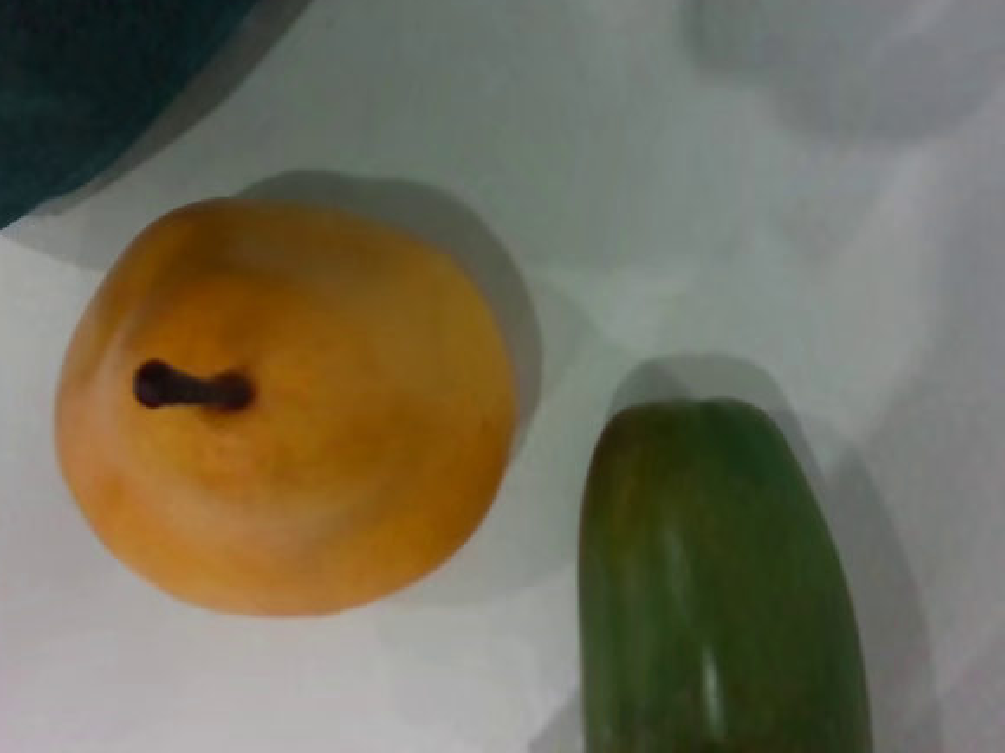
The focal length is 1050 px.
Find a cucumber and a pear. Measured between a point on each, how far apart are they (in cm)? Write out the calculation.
Cucumber: at (719, 587), depth ≈ 16.4 cm
Pear: at (286, 409), depth ≈ 14.5 cm
Gap in the image plane ≈ 7.1 cm
Depth gap = 16.4 - 14.5 = 1.9 cm
Total distance = √(gap in the image plane² + depth gap²) = √(7.1² + 1.9²) = 7.3 cm
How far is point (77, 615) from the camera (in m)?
0.228
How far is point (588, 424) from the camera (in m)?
0.216
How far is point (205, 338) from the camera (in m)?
0.145
